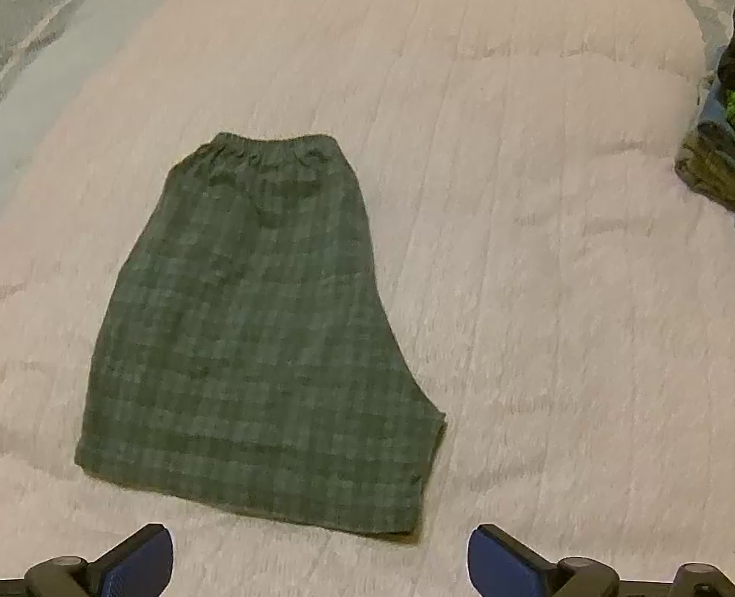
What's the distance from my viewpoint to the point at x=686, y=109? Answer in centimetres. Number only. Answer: 55.5
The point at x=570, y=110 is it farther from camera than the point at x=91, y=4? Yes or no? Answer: No.
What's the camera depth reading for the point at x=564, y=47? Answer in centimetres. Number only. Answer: 62.5
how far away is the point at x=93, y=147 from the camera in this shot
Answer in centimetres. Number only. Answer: 57.3
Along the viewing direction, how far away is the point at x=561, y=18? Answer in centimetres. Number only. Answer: 65.7
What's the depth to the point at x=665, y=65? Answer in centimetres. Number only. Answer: 59.7
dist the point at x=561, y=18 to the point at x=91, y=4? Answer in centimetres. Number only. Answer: 77.5
